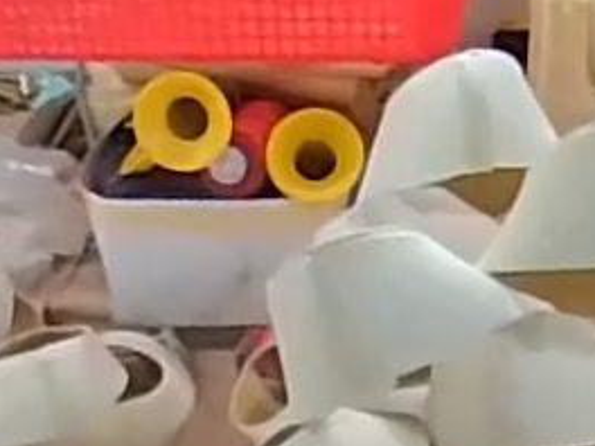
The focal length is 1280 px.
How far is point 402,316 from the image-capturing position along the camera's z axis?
1.668 feet

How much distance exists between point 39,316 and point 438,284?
453mm

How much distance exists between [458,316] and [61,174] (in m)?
0.484

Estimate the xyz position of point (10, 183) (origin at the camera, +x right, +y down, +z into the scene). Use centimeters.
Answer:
(-20.1, -2.8, 89.3)

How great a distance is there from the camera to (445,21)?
79.9 centimetres

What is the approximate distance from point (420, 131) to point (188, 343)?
0.276 metres

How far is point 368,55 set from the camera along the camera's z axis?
813mm

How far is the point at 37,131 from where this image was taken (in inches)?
41.10

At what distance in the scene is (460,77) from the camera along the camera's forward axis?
0.683 metres

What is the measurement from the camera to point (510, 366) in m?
0.531

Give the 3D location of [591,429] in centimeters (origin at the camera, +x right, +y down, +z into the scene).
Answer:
(12.7, 8.9, 54.8)

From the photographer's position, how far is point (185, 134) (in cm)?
82.8

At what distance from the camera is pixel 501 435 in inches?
21.26

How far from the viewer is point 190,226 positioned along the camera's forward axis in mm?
864

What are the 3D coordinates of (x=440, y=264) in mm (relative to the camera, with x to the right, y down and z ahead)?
(58, 17, 514)

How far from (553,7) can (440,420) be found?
1.307ft

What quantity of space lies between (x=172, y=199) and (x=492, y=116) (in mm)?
258

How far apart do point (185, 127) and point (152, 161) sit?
0.035 m
